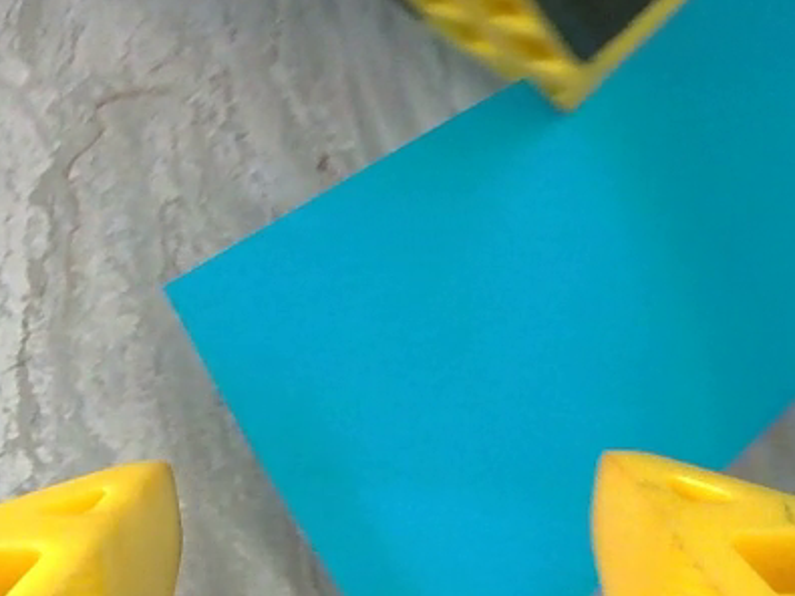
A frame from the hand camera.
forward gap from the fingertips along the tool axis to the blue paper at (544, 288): 0.06m
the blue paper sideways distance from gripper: right 0.03m
